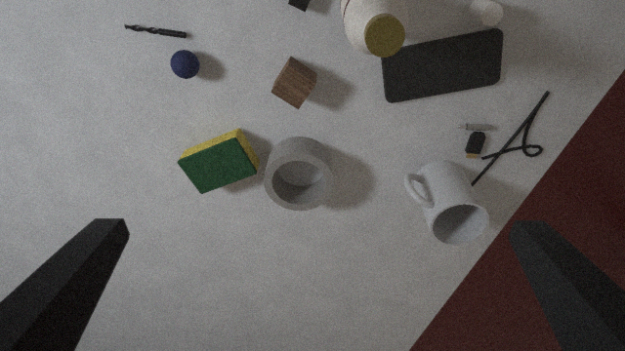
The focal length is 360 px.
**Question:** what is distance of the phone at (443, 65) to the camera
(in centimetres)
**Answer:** Depth: 45.6 cm.

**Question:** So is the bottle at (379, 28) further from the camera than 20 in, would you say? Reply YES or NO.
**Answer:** NO.

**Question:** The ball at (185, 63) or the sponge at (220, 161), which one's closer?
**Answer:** The ball is the nearer one.

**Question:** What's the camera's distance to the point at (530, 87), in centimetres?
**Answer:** 47.7 cm or so.

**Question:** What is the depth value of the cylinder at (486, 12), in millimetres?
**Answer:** I'd say 391 mm.

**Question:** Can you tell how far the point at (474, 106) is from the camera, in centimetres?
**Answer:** It's roughly 49.4 cm from the lens.

